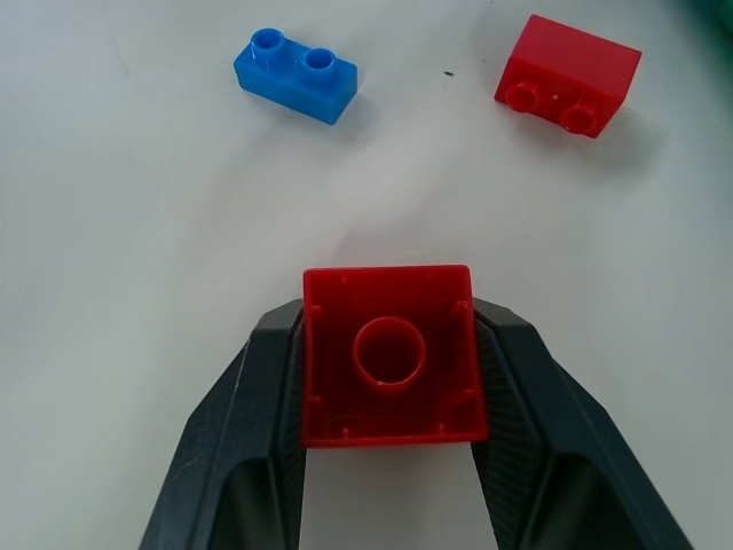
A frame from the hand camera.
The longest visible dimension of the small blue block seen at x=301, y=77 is 3.6cm.
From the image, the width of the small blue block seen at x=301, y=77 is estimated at 1.8cm.
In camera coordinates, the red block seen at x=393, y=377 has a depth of 8.8cm.
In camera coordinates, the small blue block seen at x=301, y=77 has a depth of 13.4cm.
